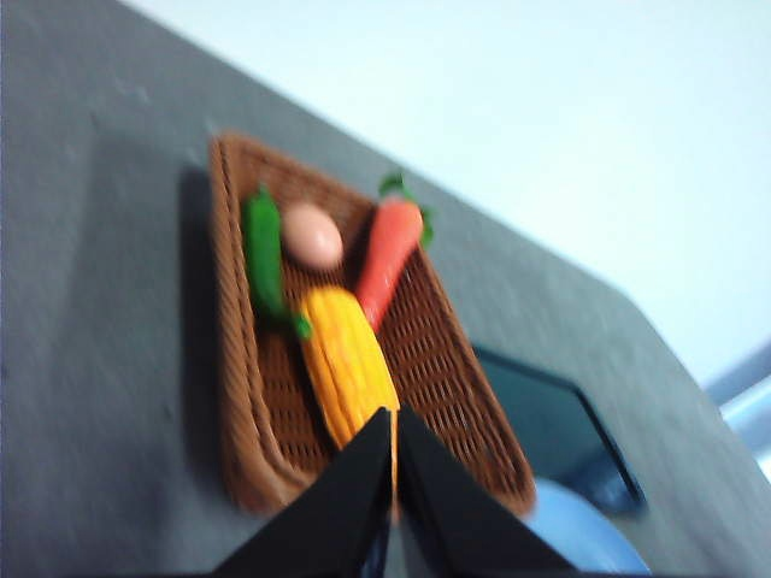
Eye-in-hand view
What distance along the pointing axis separates the jaws from the carrot seen at 400,228?
33.7cm.
How far left or right should I steer the arm to line up with the carrot seen at 400,228?
0.4cm right.
Give the along-axis distance from the fingertip plane to the green vegetable seen at 260,219.
27.8cm.
Relative to my gripper, is the green vegetable seen at 260,219 on the left or the right?
Left.
